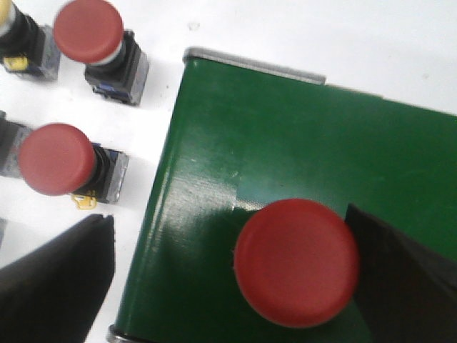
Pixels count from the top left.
the red button at <297, 261> width estimate: 36 mm
distance camera to the green belt at <285, 142>: 189 mm
depth to the red button at <297, 261>: 100 mm
